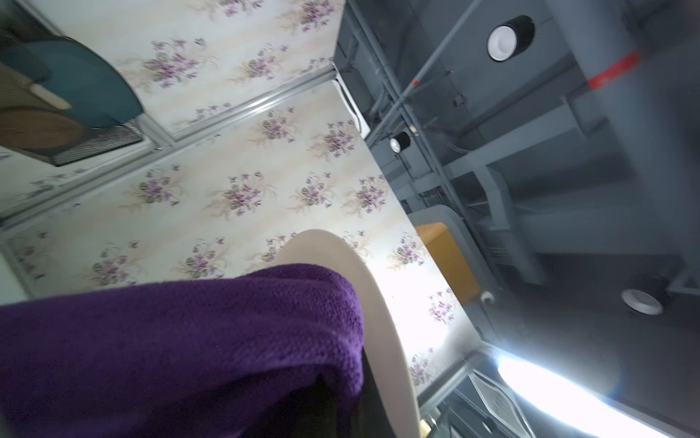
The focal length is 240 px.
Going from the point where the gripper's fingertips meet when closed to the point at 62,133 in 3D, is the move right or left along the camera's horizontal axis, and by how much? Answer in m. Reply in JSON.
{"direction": "left", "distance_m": 0.455}

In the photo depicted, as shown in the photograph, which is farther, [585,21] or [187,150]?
[585,21]

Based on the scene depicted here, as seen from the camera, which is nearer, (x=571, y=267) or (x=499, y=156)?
(x=499, y=156)

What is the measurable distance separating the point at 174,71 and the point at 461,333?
1115 millimetres

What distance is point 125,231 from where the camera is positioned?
0.674 meters

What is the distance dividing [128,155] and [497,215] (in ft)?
8.780

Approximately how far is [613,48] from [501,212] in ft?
4.681

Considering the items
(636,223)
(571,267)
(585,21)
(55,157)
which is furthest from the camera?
(571,267)

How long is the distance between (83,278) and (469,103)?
3.240 meters

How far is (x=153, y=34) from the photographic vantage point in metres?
0.447

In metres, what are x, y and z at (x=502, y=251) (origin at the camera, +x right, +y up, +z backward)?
(1.643, -0.347, -2.559)

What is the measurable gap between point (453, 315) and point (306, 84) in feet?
3.024

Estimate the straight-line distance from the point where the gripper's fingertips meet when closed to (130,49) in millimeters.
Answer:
624

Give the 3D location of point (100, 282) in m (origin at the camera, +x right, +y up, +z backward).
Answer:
(-0.649, -0.165, -0.646)

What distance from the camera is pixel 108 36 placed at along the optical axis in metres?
0.408

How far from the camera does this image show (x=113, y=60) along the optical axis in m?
0.443

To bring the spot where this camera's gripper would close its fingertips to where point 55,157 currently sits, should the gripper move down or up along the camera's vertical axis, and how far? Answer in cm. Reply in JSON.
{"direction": "up", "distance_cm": 14.7}

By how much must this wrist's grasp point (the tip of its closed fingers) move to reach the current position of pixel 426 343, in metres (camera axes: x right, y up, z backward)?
(0.280, -0.366, -0.760)

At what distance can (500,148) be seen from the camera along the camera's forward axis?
2060 mm

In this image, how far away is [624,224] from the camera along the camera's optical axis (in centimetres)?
158.9

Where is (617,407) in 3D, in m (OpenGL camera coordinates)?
(0.543, -0.357, -0.487)

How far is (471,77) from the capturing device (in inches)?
101.26

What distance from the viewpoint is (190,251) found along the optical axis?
711 mm

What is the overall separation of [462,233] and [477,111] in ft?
4.190

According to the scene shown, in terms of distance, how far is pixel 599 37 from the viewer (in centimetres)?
110.6

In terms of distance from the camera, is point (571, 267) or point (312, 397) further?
point (571, 267)

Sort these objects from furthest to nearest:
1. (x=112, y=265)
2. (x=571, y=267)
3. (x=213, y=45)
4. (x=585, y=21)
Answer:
(x=571, y=267) → (x=585, y=21) → (x=112, y=265) → (x=213, y=45)
